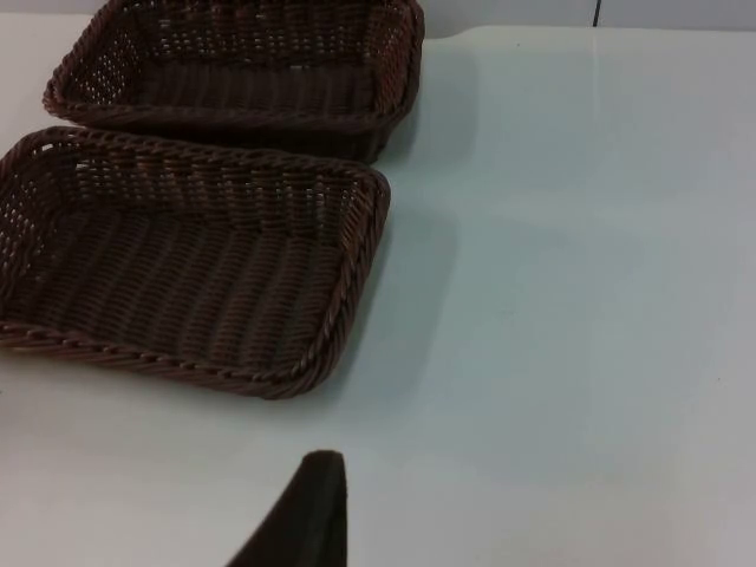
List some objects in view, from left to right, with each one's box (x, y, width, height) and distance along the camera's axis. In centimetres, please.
1. brown wicker basket: [0, 128, 390, 270]; 51.2 cm
2. brown wicker basket: [45, 0, 379, 162]; 65.4 cm

